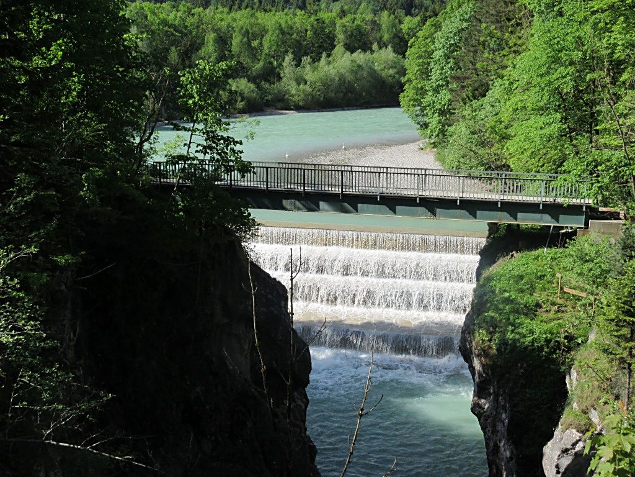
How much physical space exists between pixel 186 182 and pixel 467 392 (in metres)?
12.4

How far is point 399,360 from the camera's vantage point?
1152 inches

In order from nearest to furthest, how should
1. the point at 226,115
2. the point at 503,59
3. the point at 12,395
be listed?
the point at 12,395
the point at 226,115
the point at 503,59

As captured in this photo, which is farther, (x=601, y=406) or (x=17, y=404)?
(x=601, y=406)

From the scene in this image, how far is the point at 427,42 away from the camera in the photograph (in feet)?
201

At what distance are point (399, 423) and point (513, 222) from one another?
794 cm

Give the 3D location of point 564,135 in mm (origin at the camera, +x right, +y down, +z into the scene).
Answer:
(9208, -3847, 27656)

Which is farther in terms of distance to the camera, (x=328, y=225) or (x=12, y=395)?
(x=328, y=225)

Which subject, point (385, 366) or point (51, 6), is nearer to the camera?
point (51, 6)

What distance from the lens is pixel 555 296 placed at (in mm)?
23469

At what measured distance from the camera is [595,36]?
25.5 metres

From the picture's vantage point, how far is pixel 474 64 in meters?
46.8

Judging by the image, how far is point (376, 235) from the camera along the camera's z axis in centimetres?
3397

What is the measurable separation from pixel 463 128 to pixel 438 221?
6672 millimetres

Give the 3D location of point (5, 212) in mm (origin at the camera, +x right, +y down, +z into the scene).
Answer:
(-4673, -394, 11109)

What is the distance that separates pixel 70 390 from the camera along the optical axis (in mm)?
12875

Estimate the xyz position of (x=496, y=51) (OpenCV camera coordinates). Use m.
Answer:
(11.38, -11.89, 47.22)

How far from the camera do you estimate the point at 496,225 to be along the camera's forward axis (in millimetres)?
30859

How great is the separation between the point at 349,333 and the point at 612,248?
12922 mm

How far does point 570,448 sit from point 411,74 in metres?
48.4

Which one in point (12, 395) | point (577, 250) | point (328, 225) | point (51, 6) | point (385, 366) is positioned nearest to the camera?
point (12, 395)

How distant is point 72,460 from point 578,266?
17.0 m

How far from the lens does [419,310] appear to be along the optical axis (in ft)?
105
